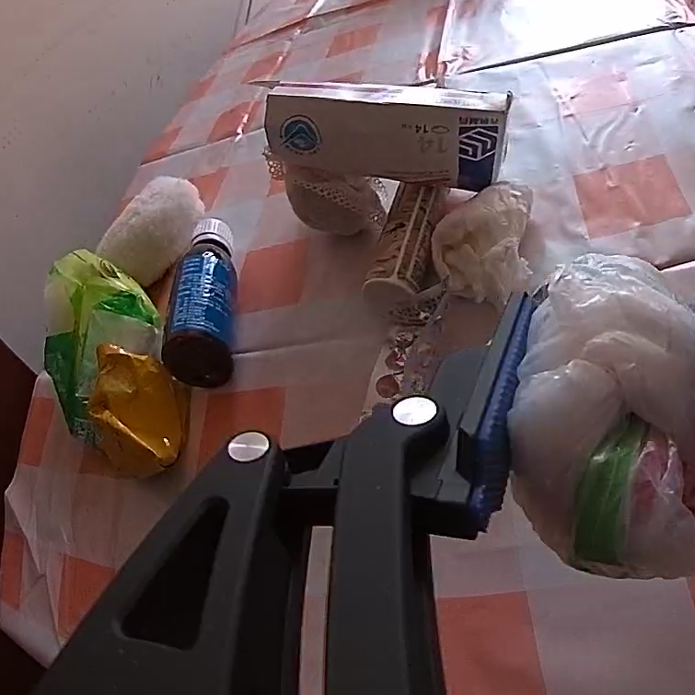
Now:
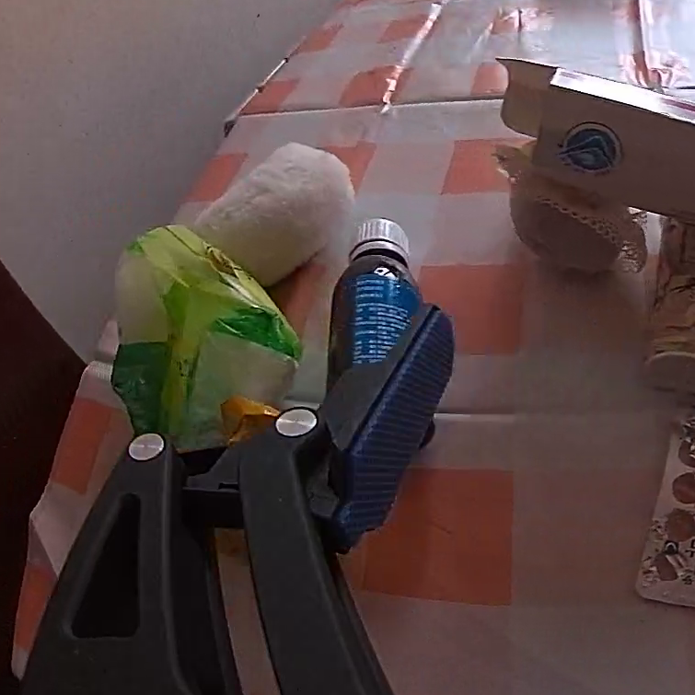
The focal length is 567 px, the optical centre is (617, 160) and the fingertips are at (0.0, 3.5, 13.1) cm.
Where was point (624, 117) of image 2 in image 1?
[315, 106]
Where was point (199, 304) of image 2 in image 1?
[88, 294]
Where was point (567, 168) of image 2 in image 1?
[293, 153]
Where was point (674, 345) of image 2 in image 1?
[374, 274]
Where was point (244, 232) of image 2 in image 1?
[124, 246]
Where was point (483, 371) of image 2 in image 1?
[275, 318]
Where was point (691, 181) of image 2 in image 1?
[378, 146]
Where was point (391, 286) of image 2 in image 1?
[204, 262]
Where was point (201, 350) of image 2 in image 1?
[89, 324]
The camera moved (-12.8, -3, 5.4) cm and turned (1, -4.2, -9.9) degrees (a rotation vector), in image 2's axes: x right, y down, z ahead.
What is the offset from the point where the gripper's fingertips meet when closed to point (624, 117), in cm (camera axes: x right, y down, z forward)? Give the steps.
Same point in image 1: (315, 106)
Lens distortion: too large to triangulate
Estimated depth ≈ 21.0 cm
Right of the camera = (x − centre x) × depth / focal length = (624 − 617) × 21.0 / 567 = 0.3 cm
Down from the camera = (y − centre y) × depth / focal length = (117 − 160) × 21.0 / 567 = -1.6 cm
From the fingertips = (right, down, depth) − fingertips = (0.3, -1.6, 21.0) − (0.0, 3.5, 13.1) = (0.3, -5.1, 7.9) cm
Would closing now pinch that exact spot? no
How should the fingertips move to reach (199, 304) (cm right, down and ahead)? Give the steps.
Same point in image 1: (88, 294)
Lens distortion: too large to triangulate
Estimated depth ≈ 18.0 cm
Right of the camera ≈ -17.1 cm
Down from the camera ≈ 5.9 cm
From the fingertips = (right, down, depth) − fingertips = (-17.1, 5.9, 18.0) − (0.0, 3.5, 13.1) = (-17.1, 2.4, 4.9) cm
Would closing now pinch that exact spot? no
